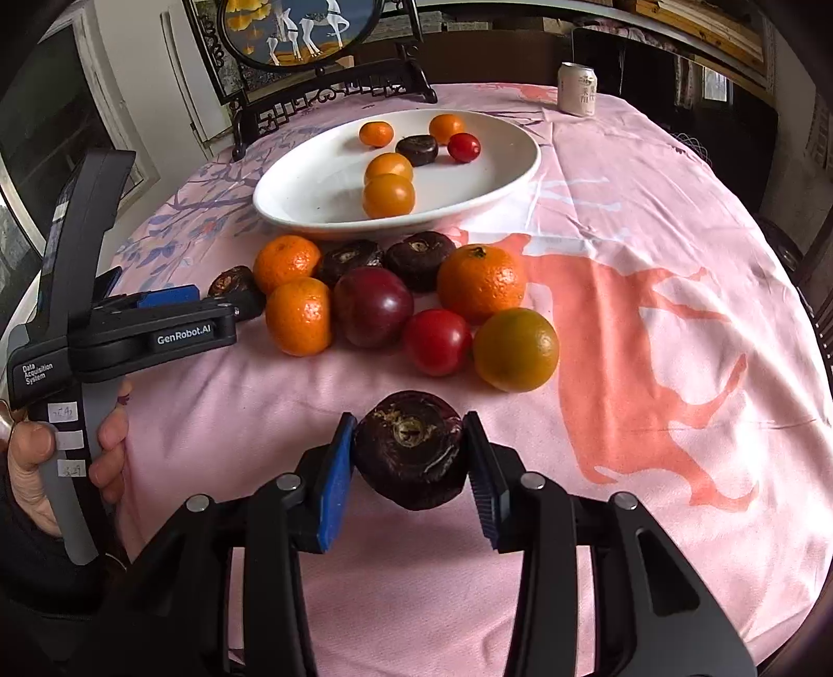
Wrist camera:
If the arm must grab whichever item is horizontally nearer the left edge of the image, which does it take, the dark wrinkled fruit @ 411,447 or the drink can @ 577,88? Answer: the dark wrinkled fruit
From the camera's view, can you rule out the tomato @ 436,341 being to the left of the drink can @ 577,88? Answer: no
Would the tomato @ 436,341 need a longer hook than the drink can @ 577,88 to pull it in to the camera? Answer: no
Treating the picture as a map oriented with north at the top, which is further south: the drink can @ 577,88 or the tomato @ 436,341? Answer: the tomato
